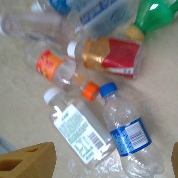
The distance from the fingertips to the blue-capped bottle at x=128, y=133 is 6in.
